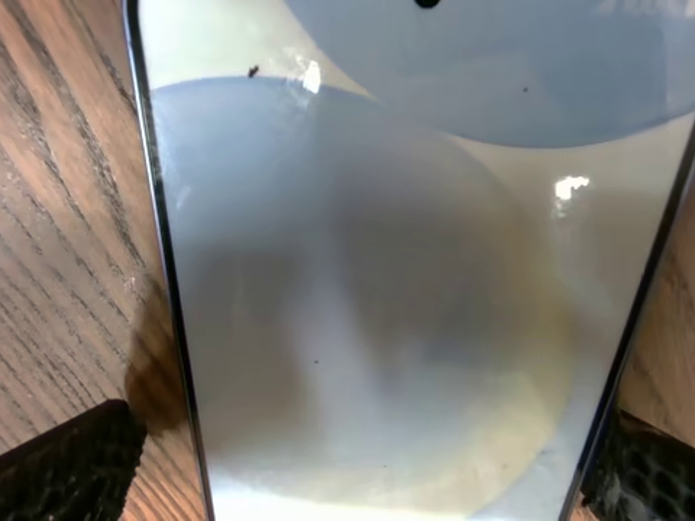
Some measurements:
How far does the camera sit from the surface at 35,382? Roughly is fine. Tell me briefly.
Roughly 99 millimeters.
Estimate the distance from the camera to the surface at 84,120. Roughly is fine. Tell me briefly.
Approximately 74 millimeters.
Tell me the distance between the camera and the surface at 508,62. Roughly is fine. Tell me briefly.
Close to 64 millimeters.
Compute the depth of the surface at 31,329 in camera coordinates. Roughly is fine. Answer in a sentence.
I'd estimate 93 millimeters.
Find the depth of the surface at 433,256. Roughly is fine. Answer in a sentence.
The surface at 433,256 sits about 77 millimeters away.
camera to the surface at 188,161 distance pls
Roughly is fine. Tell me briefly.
74 millimeters or so.
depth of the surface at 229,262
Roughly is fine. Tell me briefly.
Depth: 81 millimeters.
